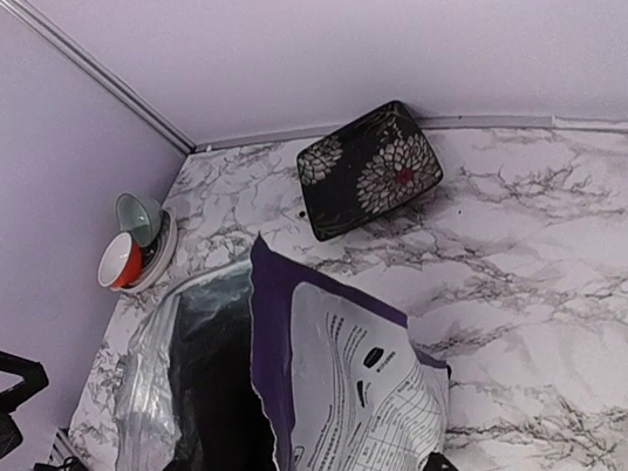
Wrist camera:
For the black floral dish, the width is 20 cm.
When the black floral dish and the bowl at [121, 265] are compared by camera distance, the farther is the bowl.
